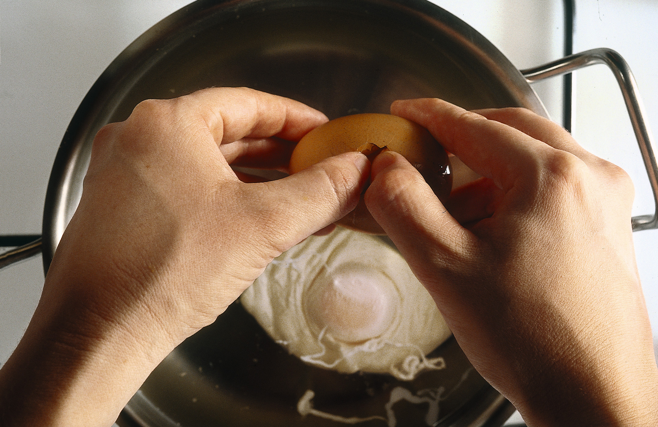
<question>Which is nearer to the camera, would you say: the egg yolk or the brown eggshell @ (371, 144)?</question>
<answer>brown eggshell</answer>
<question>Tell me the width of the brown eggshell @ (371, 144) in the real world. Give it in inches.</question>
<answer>1.7</answer>
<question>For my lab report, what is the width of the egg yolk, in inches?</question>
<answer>1.7</answer>
